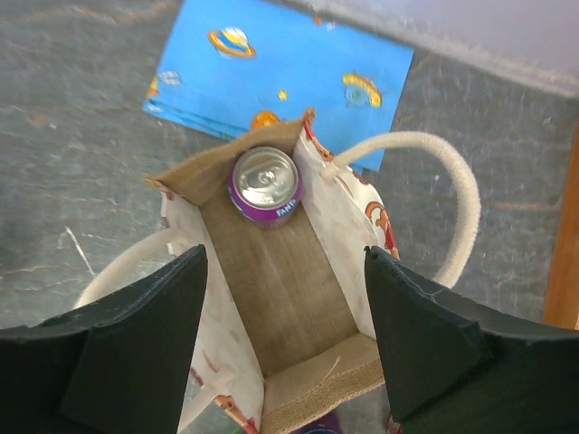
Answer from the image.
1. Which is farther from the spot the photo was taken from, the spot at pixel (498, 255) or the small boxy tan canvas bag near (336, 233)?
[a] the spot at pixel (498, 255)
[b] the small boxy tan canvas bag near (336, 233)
[a]
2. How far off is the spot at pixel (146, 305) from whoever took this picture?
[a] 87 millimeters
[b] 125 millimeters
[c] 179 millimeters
[a]
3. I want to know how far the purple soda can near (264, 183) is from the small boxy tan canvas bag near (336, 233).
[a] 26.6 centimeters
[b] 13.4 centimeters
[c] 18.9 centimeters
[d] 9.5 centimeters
[d]
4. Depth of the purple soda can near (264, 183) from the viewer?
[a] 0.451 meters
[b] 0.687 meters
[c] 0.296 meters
[c]
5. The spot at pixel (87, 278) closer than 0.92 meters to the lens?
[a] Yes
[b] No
[a]
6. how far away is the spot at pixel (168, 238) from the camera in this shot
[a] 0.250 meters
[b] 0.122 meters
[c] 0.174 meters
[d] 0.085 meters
[a]
